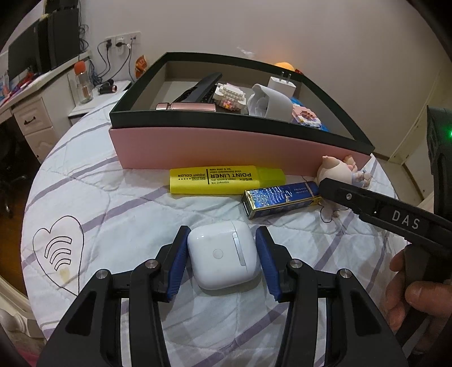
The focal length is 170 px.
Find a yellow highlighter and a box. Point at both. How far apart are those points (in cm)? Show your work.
Yellow highlighter: pixel (220, 180), depth ≈ 14.1 cm
Box: pixel (259, 203), depth ≈ 13.5 cm
Difference across the image ≈ 3.6 cm
Depth difference = 14.1 - 13.5 = 0.6 cm
Total distance = sqrt(difference across the image^2 + depth difference^2) = sqrt(3.6^2 + 0.6^2) = 3.6 cm
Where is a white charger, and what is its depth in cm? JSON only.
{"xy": [222, 250], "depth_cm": 9.8}
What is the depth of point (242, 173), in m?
0.148
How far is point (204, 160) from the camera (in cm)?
14.6
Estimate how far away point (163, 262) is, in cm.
7.8
